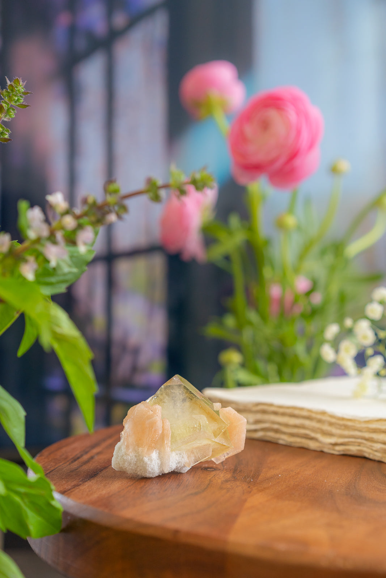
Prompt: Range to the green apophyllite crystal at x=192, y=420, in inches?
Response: 11.3in.

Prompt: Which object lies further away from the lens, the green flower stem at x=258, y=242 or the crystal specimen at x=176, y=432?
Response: The green flower stem.

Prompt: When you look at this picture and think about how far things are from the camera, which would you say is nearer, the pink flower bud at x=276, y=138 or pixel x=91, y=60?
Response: The pink flower bud at x=276, y=138.

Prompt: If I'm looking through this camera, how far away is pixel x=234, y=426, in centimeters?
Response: 29.1cm.

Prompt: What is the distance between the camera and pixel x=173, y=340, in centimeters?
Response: 62.0cm.

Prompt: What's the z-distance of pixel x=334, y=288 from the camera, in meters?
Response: 0.511m.

